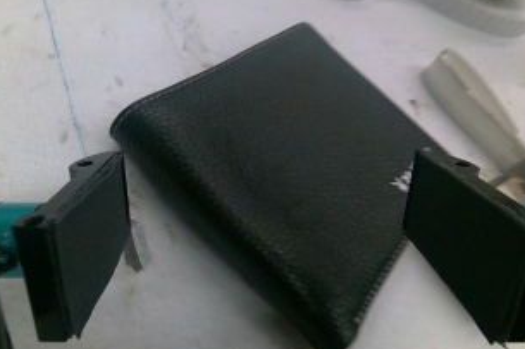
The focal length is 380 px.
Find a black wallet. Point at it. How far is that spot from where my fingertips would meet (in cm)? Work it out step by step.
Where the fingertips would meet: at (266, 193), depth: about 11.4 cm
Black wallet: at (271, 145), depth: about 13.6 cm
Forward = object depth - fingertip depth = 13.6 - 11.4 = 2.2 cm
Right of the fingertips: about 0.4 cm
Down from the fingertips: about -1.6 cm
Total distance = sqrt(forward^2 + right^2 + down^2) = sqrt(2.2^2 + 0.4^2 + (-1.6)^2) = 2.7 cm
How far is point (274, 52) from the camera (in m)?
0.165
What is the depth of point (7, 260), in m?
0.071
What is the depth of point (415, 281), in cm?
14.1
